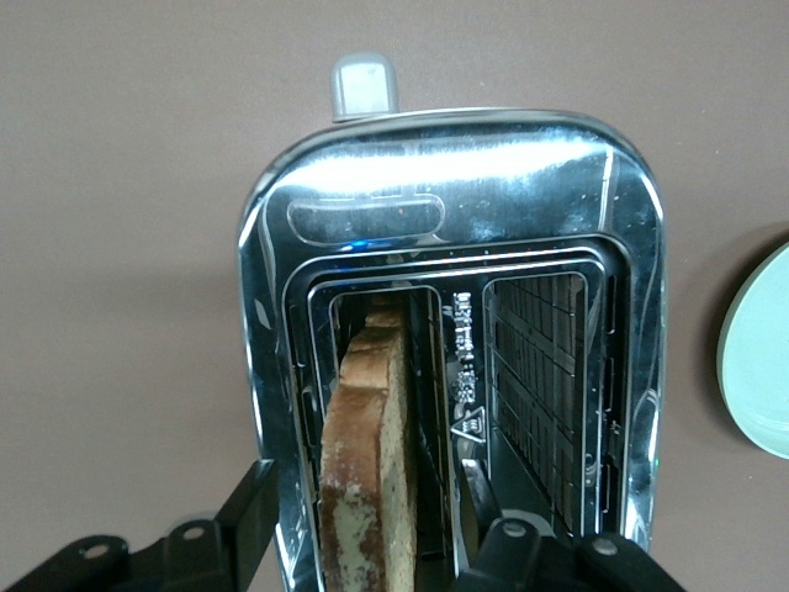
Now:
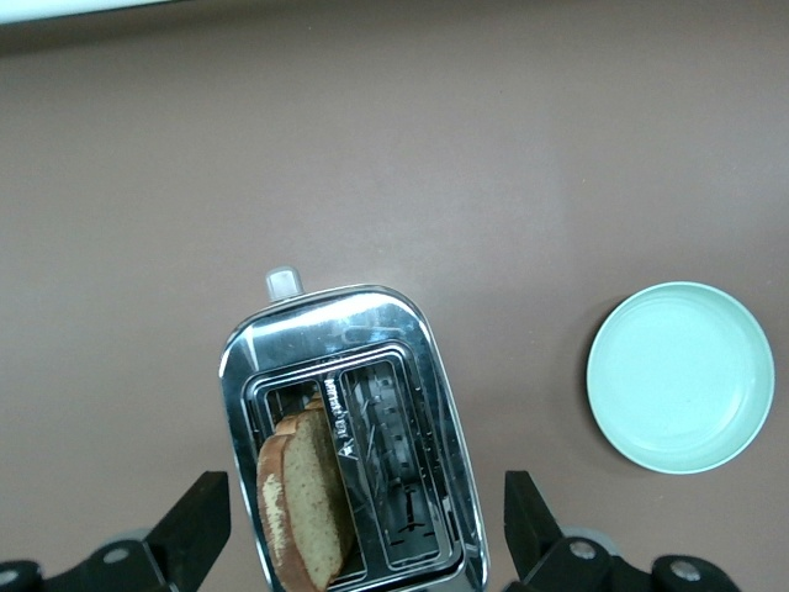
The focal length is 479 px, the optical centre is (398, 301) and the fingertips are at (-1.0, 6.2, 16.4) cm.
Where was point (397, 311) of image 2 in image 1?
[626, 179]
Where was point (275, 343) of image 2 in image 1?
[369, 200]
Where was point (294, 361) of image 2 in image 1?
[400, 246]
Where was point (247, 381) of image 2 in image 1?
[296, 270]
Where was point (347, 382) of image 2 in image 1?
[490, 302]
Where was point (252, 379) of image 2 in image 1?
[307, 266]
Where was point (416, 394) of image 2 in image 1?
[611, 341]
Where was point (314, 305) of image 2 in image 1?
[464, 134]
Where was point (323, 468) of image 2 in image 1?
[405, 435]
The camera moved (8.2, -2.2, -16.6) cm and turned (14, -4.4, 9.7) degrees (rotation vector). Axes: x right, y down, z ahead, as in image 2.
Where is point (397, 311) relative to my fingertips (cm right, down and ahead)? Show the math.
In image 1: (626, 179)
Lens distortion: small
Corrected for the turn = (626, 179) rotated by (-14, 4.4, -9.7) degrees = (648, 257)
Parallax in x = 648 - 397 = 251 px
Pixels from centre = 648 - 398 = 250 px
Depth = (focal length · move right - pixels from centre · move ahead) / parallax = (479 · 8.2 - 250 · (-16.6)) / 251 = (3927.8 - (-4150)) / 251 = 8077.8 / 251 = 32.2 cm
Right of the camera = (x - centre x) · depth / focal length = (397 - 398) · 32.2 / 479 = -0.1 cm
Down from the camera = (y - centre y) · depth / focal length = (311 - 301) · 32.2 / 479 = 0.7 cm
Offset = (right, down, depth) - fingertips = (-0.1, 0.7, 32.2) - (-1.0, 6.2, 16.4) = (0.9, -5.5, 15.8) cm
If I closed now, would that point be between the fingertips? no
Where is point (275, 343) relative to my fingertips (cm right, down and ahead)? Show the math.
In image 1: (369, 200)
Lens distortion: small
Corrected for the turn = (369, 200) rotated by (-14, 4.4, -9.7) degrees = (400, 321)
Parallax in x = 400 - 275 = 125 px
Pixels from centre = 400 - 398 = 2 px
Depth = (focal length · move right - pixels from centre · move ahead) / parallax = (479 · 8.2 - 2 · (-16.6)) / 125 = (3927.8 - (-33.2)) / 125 = 3961 / 125 = 31.7 cm
Right of the camera = (x - centre x) · depth / focal length = (275 - 398) · 31.7 / 479 = -8.1 cm
Down from the camera = (y - centre y) · depth / focal length = (343 - 301) · 31.7 / 479 = 2.8 cm
Offset = (right, down, depth) - fingertips = (-8.1, 2.8, 31.7) - (-1.0, 6.2, 16.4) = (-7.1, -3.4, 15.3) cm
If I closed now, would that point be between the fingertips? no
